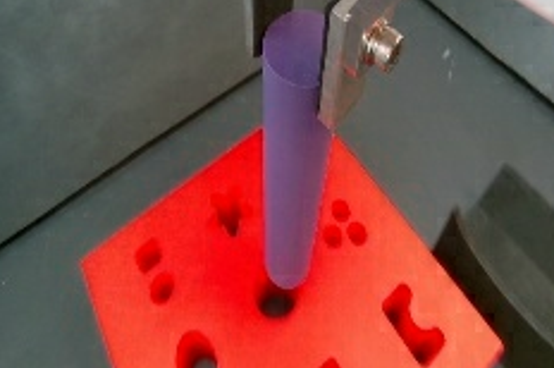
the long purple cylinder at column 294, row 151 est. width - 3 centimetres
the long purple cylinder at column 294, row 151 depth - 16 centimetres
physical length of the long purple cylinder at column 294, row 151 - 15 centimetres
